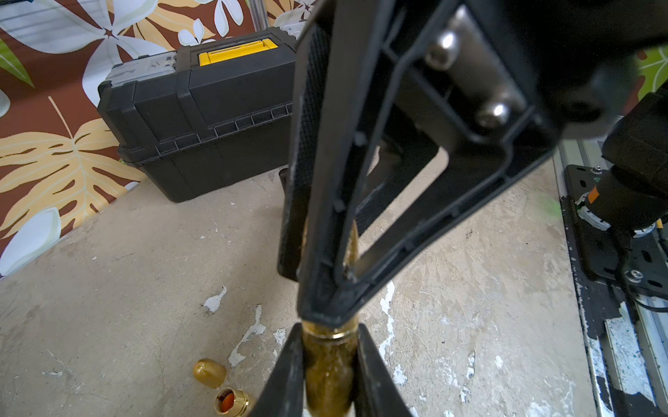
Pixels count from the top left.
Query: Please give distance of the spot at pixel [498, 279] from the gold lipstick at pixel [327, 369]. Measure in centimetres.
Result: That's roughly 28.6 centimetres.
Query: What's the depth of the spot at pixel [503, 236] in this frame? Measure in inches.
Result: That's 12.4 inches.
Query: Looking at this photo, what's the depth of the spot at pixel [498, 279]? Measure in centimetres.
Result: That's 27.8 centimetres.
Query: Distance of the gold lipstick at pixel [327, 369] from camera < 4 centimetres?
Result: No
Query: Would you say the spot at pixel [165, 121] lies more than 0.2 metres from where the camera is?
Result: Yes
